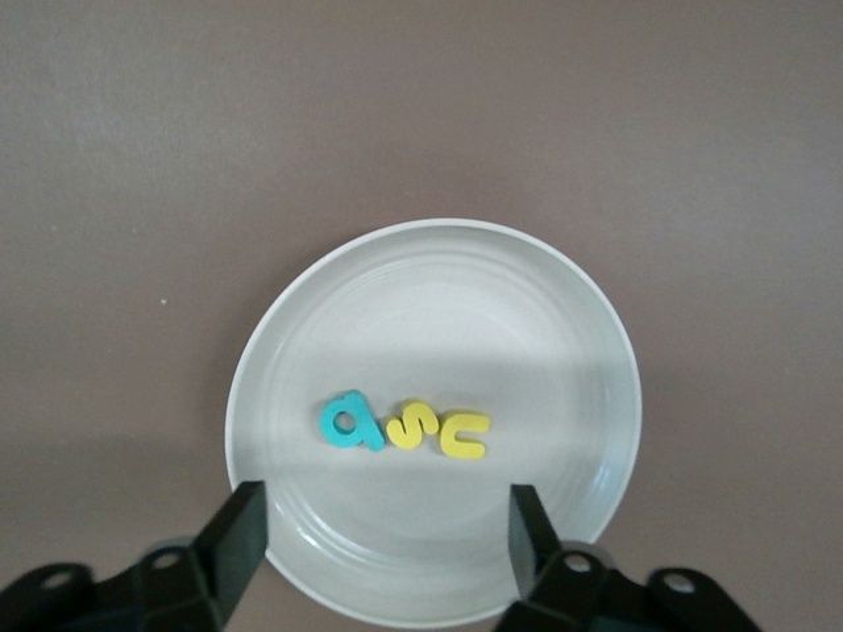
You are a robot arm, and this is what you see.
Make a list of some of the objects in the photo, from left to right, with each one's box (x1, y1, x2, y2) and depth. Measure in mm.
- white plate: [227, 220, 640, 628], 257 mm
- blue letter: [320, 391, 385, 452], 247 mm
- yellow letter: [386, 399, 439, 450], 253 mm
- yellow letter: [440, 412, 490, 460], 257 mm

